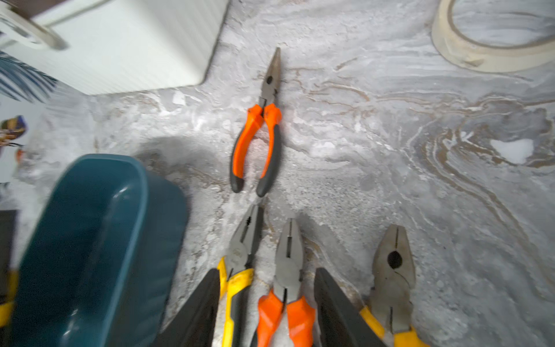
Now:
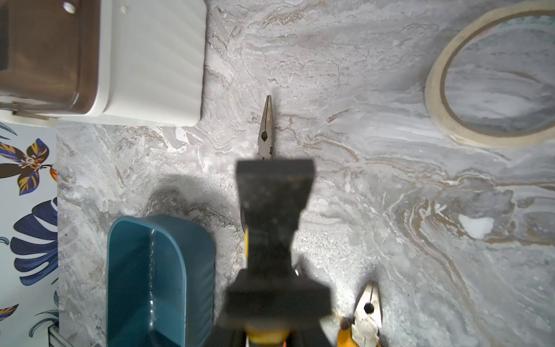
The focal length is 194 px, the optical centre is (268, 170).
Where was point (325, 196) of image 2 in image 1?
[332, 139]
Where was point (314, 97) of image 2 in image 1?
[323, 51]
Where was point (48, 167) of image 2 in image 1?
[16, 147]
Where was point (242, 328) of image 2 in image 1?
on the gripper
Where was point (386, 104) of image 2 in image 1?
[394, 49]
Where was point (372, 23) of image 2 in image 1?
out of view
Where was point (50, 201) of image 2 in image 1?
[0, 184]
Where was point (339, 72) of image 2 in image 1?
[347, 30]
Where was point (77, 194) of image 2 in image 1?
[37, 171]
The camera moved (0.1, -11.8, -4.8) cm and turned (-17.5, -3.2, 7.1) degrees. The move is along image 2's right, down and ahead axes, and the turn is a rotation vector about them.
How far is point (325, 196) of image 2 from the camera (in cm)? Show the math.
In image 1: (332, 139)
Lens distortion: small
With the camera's turn undone = (332, 139) rotated by (17.5, 3.2, -7.1) degrees = (343, 62)
Parallax in y = 62 − 196 = -134 px
Pixels from centre = 62 − 170 = -108 px
Depth = (focal length × move down − pixels from centre × move ahead) / parallax = (194 × (-11.8) − (-108) × (-4.8)) / (-134) = (-2289.2 − 518.4) / (-134) = -2807.6 / (-134) = 21.0 cm
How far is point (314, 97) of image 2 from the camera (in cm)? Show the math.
In image 1: (323, 51)
Lens distortion: small, but non-square pixels can throw off triangulation
Depth ≈ 21.8 cm
